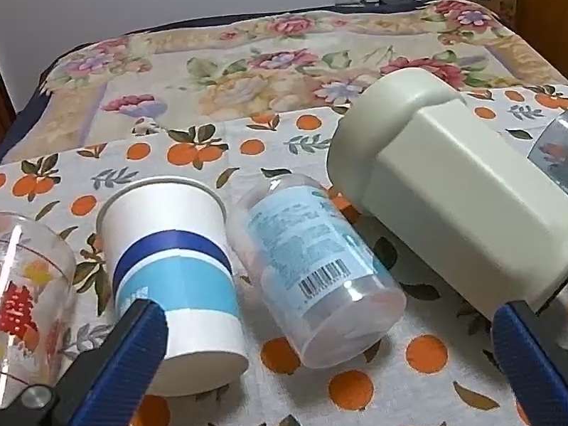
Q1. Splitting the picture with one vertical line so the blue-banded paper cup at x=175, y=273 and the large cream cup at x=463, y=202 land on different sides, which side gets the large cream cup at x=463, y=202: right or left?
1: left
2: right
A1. 2: right

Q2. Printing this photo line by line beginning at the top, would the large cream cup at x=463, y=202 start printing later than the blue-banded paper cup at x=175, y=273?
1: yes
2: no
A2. 2: no

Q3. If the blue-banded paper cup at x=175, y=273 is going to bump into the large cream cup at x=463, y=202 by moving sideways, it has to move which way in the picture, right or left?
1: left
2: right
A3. 2: right

